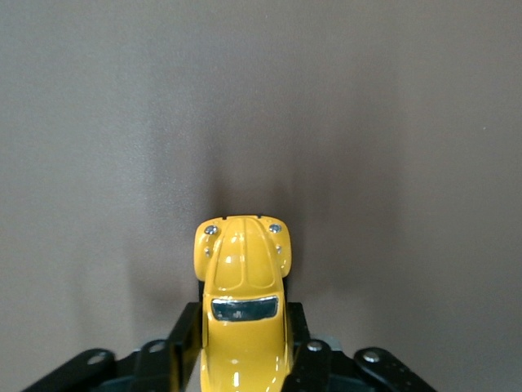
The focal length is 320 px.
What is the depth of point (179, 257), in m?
0.157
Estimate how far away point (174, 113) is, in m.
0.149
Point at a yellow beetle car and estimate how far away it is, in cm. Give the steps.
Location: (242, 314)
Endpoints: (202, 304), (285, 303)
Apparent size = sqrt((285 - 202)^2 + (304 - 303)^2) = 83 px
Real size: about 3.6 cm
Distance from the camera = focal length * real size / apparent size = 320 * 3.6 / 83 = 13.9 cm
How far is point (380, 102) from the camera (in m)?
0.159
